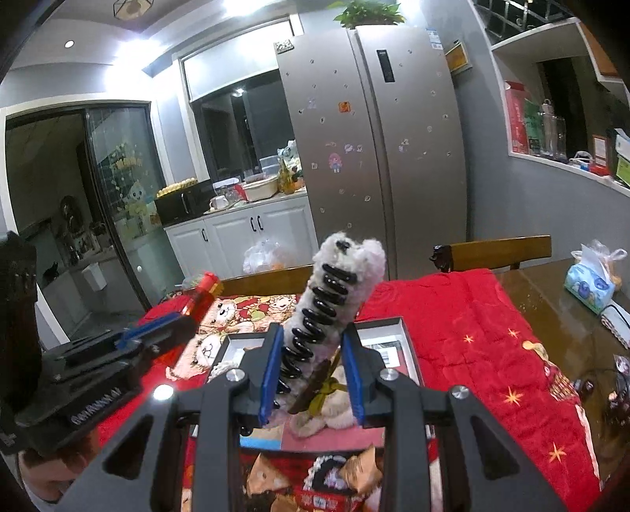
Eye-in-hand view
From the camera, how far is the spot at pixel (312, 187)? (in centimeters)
around 121 centimeters
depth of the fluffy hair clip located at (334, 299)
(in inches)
around 4 inches
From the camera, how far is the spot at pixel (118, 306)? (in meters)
around 2.13 meters
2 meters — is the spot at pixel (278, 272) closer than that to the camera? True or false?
true
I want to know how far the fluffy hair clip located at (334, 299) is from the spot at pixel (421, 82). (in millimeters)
around 1319 millimeters
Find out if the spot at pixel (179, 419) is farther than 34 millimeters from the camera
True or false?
true
